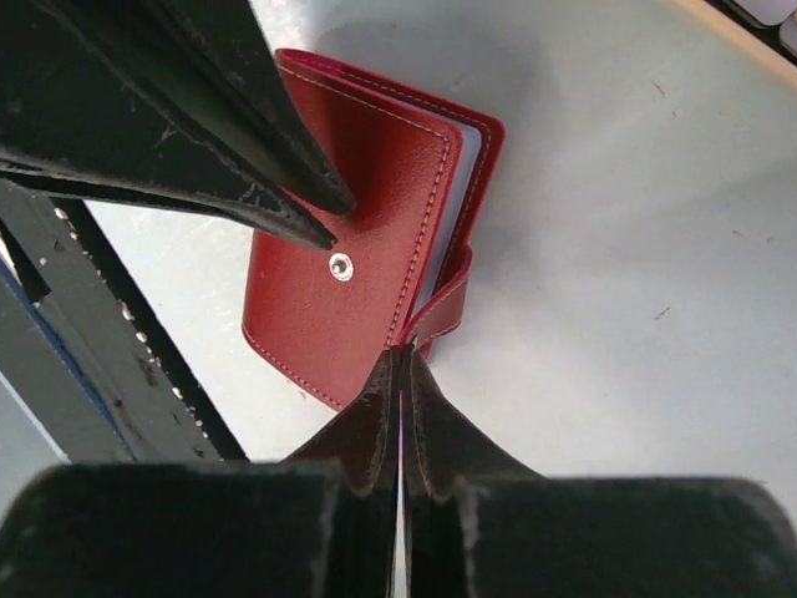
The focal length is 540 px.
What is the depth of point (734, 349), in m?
0.174
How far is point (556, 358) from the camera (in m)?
0.196
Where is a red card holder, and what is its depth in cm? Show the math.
Location: (345, 302)
Endpoints: (318, 398), (393, 81)
Size in pixels = sqrt((393 - 318)**2 + (398 - 81)**2) = 326 px
Physical size ~ 10.7 cm
Depth = focal length * physical size / size in pixels = 540 * 10.7 / 326 = 17.7 cm
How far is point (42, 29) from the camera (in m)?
0.062
